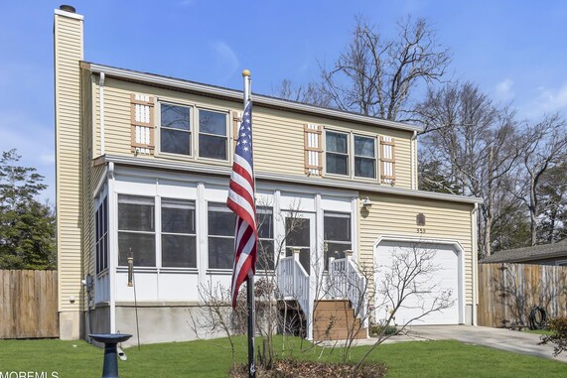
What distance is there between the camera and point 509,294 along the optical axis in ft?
58.2

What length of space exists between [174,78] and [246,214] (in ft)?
33.6

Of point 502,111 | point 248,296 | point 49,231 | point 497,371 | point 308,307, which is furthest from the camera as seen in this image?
point 502,111

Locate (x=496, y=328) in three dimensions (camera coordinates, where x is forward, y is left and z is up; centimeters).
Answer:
(1615, -512, -337)

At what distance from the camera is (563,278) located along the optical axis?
18988 millimetres

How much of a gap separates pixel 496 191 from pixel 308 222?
75.6ft

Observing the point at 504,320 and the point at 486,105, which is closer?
the point at 504,320

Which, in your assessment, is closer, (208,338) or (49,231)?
(208,338)

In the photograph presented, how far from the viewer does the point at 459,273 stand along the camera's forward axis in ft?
56.5

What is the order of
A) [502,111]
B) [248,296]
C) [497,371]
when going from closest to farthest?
[248,296] → [497,371] → [502,111]

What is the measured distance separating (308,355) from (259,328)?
52.9 inches

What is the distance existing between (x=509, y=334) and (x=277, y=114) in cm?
794

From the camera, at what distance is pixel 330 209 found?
15.6 m

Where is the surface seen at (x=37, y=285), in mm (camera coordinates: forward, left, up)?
(16787, 6211, -2429)

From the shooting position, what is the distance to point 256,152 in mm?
17503

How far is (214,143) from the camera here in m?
16.7

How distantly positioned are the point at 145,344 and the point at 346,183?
5.95m

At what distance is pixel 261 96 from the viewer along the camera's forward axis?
17.4m

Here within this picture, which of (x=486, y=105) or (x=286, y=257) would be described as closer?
(x=286, y=257)

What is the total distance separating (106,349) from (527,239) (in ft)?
112

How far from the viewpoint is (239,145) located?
6.79 m

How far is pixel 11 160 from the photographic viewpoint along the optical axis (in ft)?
98.4

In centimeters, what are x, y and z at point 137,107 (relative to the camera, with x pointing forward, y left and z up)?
(1587, 348, 194)
